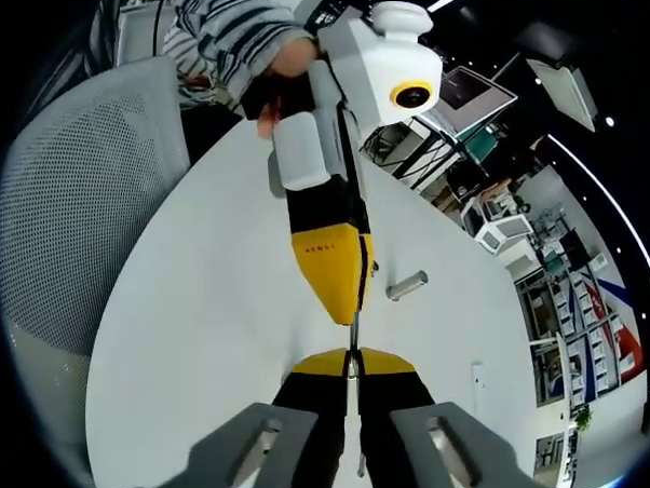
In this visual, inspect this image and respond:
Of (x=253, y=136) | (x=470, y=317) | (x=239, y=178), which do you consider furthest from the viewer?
(x=470, y=317)

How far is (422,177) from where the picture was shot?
1.792m

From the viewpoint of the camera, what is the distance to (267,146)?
0.368 meters

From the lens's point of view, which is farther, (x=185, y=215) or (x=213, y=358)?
(x=185, y=215)

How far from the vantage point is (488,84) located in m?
0.427

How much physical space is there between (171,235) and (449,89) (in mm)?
847

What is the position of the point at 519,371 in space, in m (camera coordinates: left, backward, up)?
(-0.624, -0.446, -0.418)

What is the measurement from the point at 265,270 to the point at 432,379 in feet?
0.957

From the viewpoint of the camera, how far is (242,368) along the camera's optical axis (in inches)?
7.08

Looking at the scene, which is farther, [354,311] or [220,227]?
[220,227]

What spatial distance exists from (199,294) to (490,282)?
774mm

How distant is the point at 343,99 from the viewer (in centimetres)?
12.1

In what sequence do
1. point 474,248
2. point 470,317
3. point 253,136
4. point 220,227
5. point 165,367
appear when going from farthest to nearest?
point 474,248
point 470,317
point 253,136
point 220,227
point 165,367

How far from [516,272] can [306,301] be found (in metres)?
4.121

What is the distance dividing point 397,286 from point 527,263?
12.994 feet

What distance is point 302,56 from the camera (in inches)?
3.72

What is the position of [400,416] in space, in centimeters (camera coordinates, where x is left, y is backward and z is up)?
(-2.1, -5.0, -5.0)

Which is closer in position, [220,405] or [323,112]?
[323,112]

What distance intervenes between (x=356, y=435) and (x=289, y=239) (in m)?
0.253

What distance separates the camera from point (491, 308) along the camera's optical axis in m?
0.509

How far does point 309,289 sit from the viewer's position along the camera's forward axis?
26.4cm

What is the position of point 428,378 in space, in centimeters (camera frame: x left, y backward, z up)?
(-15.2, -27.5, -20.3)

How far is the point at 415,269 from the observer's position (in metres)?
0.395
